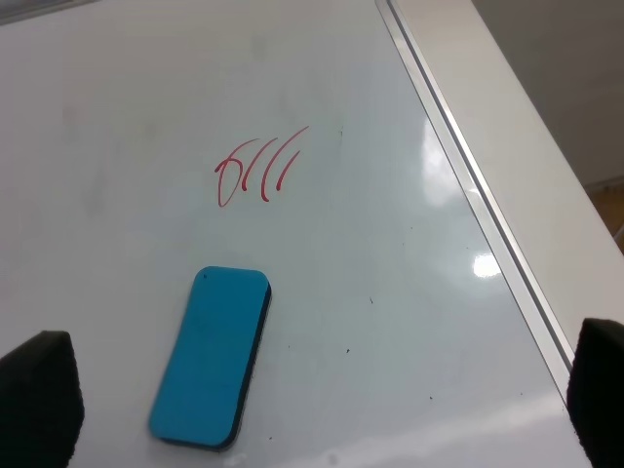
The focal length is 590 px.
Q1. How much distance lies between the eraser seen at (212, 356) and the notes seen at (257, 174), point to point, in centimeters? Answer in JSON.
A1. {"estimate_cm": 16.5}

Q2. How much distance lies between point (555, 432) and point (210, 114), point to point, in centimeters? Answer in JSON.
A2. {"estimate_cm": 37.4}

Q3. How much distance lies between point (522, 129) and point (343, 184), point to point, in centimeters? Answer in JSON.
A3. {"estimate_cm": 14.8}

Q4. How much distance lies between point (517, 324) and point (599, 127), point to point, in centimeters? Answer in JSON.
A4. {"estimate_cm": 76.7}

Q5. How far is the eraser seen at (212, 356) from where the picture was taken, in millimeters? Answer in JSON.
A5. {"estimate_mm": 375}

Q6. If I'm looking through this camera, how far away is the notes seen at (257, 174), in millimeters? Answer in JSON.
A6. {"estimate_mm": 478}

